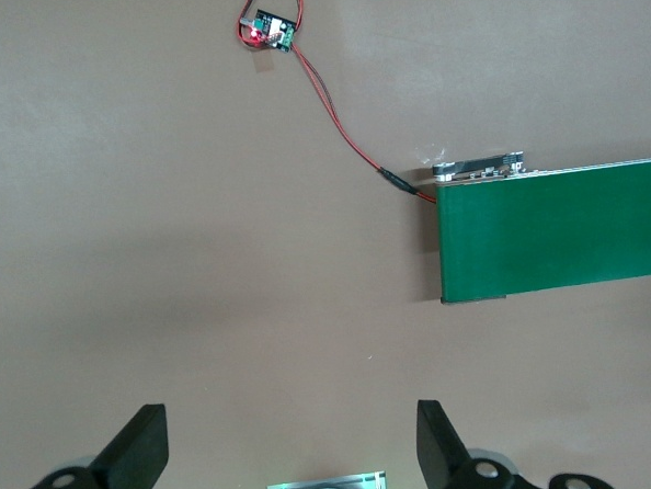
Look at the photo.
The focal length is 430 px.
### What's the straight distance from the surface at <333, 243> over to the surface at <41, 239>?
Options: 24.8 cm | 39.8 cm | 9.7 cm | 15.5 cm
39.8 cm

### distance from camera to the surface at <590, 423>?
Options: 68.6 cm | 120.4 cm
68.6 cm

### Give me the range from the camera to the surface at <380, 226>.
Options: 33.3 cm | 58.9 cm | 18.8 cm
58.9 cm

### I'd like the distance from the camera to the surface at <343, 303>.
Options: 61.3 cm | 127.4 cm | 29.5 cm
61.3 cm

